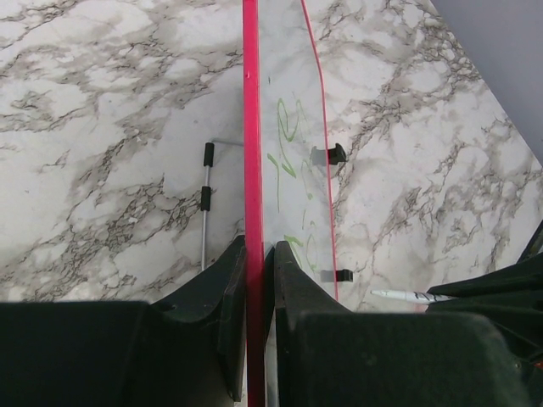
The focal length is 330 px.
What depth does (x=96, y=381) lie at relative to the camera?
0.031 metres

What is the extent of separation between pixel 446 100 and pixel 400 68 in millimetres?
104

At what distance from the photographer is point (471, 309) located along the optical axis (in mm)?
260

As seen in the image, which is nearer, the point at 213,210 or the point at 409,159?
the point at 213,210

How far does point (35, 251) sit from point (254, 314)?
0.893ft

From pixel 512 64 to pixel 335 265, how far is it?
52.5 centimetres

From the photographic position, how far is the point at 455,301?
0.889ft

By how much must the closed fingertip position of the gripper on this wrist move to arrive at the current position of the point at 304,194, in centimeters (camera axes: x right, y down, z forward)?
(2.7, -2.8, 7.9)

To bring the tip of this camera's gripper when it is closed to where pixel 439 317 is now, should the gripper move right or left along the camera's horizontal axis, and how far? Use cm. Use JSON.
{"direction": "right", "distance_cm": 2.3}

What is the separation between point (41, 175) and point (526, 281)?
1.376 feet

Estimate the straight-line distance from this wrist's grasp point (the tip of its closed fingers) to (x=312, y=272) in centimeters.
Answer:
9.4

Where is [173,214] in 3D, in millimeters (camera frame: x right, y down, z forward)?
(-104, 7, 345)

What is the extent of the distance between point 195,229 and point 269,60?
0.730 ft

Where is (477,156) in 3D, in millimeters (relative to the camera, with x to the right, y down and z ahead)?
(346, -87, 560)

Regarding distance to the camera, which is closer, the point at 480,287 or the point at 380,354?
the point at 380,354

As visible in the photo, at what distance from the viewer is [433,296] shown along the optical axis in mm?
285

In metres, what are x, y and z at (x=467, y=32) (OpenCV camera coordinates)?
(0.360, -0.325, 0.611)

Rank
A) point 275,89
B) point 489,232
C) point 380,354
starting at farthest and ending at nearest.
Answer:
point 489,232, point 275,89, point 380,354

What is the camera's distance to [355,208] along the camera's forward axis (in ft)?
1.437

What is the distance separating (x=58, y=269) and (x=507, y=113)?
0.767 metres

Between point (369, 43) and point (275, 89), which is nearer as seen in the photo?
point (275, 89)

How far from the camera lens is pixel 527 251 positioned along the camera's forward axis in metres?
0.557

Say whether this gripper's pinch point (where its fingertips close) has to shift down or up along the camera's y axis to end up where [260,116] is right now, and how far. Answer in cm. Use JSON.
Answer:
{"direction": "up", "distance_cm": 5.6}

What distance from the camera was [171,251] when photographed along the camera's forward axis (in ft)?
1.105

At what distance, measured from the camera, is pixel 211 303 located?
3.09 inches

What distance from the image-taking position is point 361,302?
1.346 ft

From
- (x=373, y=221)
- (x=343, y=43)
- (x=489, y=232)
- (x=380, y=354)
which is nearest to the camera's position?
(x=380, y=354)
